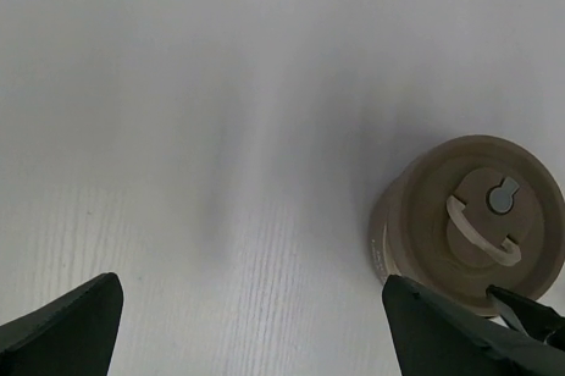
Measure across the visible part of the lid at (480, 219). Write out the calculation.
Real size ~ 11.6 cm
Opposite edges: (404, 178), (562, 264)
Size in the image = sqrt((562 - 404)**2 + (264 - 178)**2) = 180 px
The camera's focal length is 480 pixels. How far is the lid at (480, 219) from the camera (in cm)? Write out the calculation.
Depth = focal length * real size / size in the image = 480 * 11.6 / 180 = 30.9 cm
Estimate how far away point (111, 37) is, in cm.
32.3
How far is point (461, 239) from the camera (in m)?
0.297
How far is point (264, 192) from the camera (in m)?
0.345
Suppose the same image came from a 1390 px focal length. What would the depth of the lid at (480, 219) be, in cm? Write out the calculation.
Depth = focal length * real size / size in the image = 1390 * 11.6 / 180 = 89.6 cm
